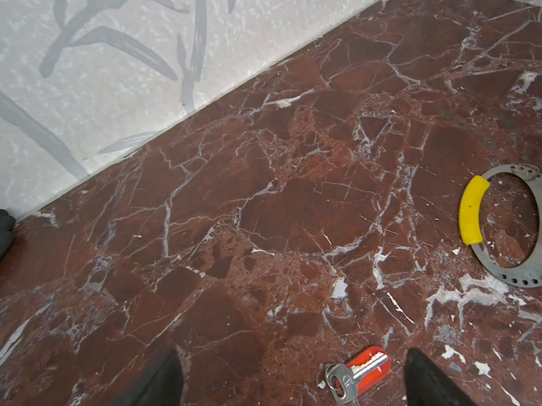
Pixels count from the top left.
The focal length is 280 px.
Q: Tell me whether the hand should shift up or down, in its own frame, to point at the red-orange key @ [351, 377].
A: It's down in the gripper's frame.
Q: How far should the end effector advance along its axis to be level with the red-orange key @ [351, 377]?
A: 80 millimeters.
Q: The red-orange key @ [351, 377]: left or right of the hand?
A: From what I can see, right.
